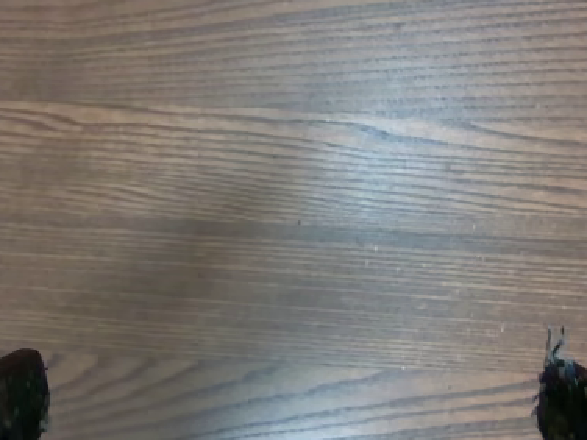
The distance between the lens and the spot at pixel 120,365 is 13.1 inches.
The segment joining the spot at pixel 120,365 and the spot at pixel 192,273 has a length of 3.0 inches.
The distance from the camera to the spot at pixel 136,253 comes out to 12.9 inches.
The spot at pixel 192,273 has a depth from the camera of 13.0 inches.
